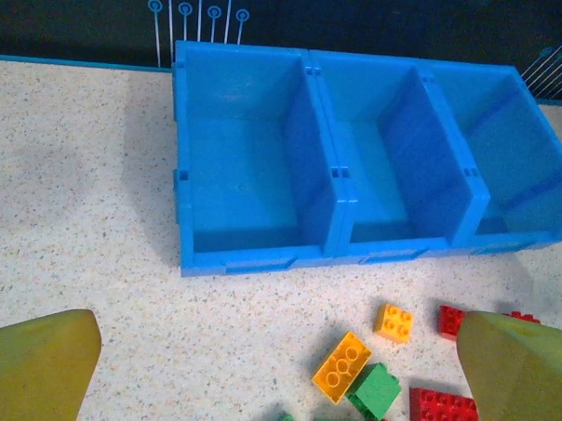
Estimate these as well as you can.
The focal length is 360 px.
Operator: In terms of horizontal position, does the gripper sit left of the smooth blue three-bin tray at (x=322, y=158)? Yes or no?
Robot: yes
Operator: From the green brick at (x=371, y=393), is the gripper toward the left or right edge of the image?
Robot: left
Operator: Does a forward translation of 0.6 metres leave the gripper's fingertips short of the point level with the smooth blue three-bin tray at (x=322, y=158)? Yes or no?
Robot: no
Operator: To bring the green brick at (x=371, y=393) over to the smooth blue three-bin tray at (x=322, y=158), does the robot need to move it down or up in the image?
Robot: up
